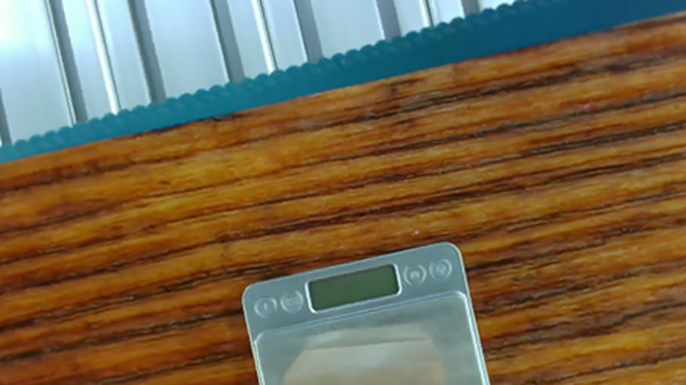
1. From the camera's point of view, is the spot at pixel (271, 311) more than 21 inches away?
no
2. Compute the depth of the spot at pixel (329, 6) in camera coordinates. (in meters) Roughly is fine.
Around 0.34 meters.
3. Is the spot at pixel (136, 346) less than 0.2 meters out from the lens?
no
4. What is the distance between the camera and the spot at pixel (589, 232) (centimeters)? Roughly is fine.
33 centimeters.
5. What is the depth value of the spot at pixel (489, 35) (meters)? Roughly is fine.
That's 0.34 meters.
